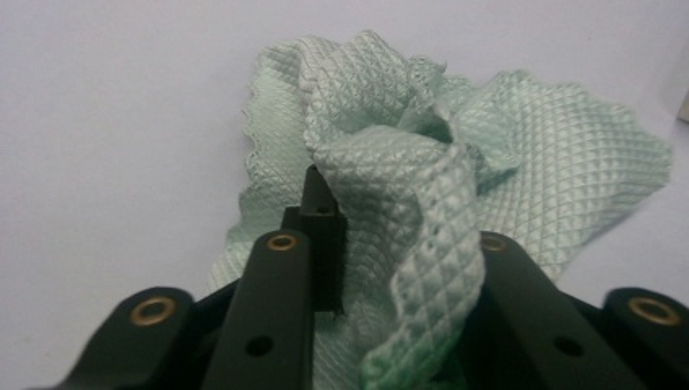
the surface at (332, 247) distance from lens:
80 millimetres
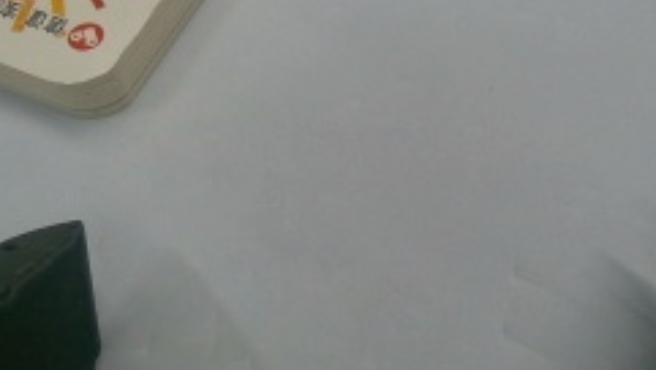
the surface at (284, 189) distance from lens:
110 millimetres
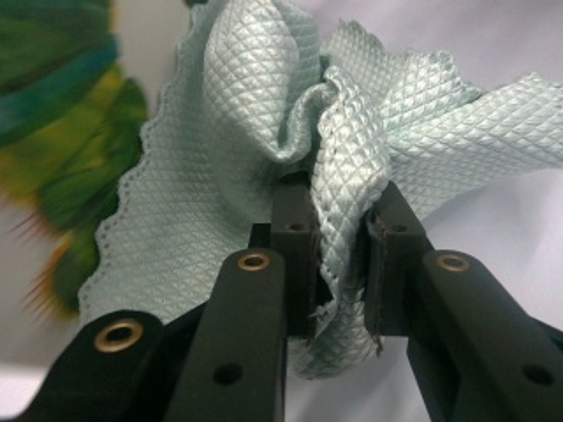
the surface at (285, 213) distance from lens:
83 millimetres
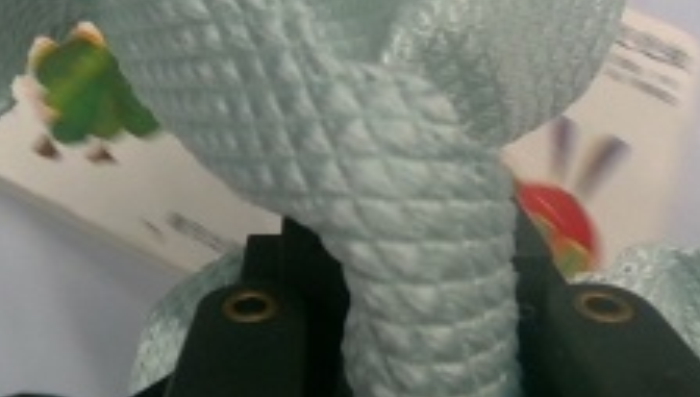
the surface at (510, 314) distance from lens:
72 millimetres
